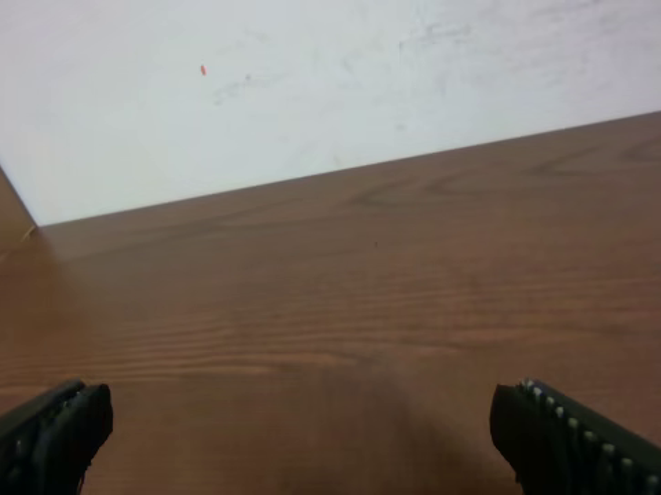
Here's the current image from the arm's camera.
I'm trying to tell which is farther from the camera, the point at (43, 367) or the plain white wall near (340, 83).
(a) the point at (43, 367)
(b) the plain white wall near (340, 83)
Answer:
b
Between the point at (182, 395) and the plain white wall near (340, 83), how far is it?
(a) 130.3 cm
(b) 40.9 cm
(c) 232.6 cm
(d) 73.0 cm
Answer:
b
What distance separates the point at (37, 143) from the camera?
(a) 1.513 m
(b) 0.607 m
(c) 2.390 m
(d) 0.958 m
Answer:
b
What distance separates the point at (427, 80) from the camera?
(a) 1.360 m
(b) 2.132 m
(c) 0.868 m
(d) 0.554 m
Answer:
d
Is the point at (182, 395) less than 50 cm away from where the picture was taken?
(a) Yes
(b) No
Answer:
a
